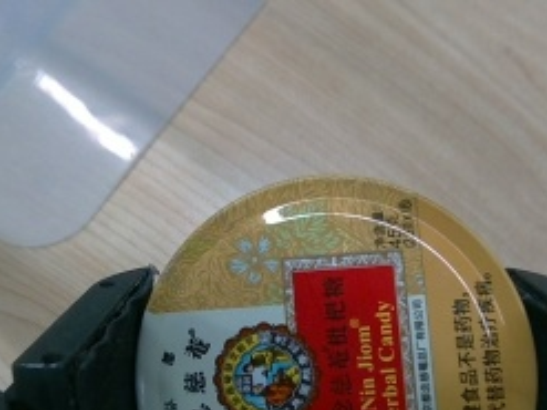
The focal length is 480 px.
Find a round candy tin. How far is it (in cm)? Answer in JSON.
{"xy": [339, 364], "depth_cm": 7.3}
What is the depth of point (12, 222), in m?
0.193
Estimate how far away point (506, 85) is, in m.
0.212
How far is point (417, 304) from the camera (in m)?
0.073
